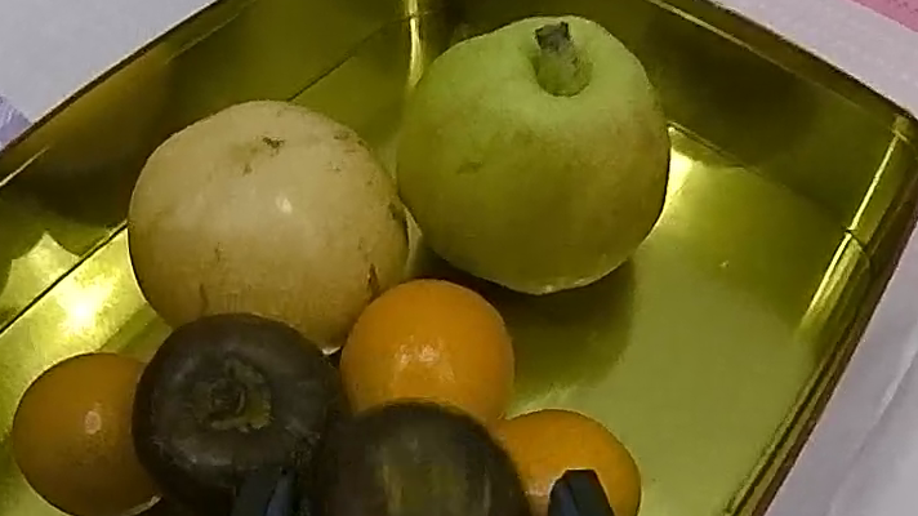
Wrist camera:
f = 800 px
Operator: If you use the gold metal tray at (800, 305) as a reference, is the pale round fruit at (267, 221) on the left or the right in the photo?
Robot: Left.
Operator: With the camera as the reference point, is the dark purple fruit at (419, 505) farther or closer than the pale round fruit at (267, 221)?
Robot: Closer.
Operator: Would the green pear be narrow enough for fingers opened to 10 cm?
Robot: Yes.
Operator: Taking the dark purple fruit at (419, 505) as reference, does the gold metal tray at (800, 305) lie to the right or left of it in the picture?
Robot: Right.
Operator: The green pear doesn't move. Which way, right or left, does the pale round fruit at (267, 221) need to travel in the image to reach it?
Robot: Right.
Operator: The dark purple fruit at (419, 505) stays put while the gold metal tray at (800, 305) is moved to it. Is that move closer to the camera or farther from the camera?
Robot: Closer.
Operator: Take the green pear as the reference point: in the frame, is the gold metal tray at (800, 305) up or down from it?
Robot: Down.
